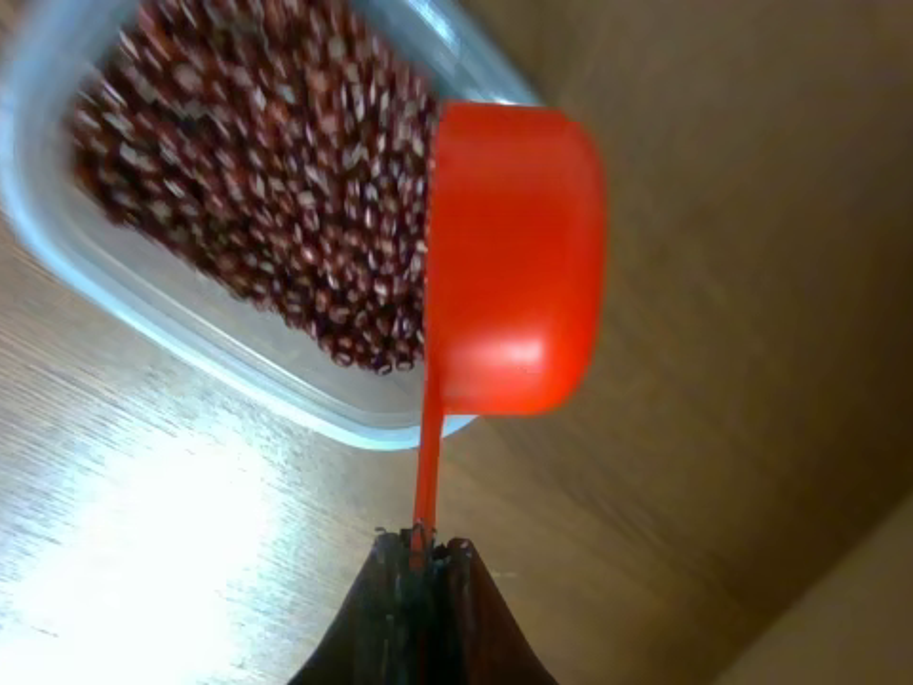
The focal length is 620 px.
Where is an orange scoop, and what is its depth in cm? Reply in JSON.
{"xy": [518, 174], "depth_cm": 10.1}
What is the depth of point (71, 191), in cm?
15.9
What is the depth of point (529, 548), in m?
0.37
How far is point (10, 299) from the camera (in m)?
0.22
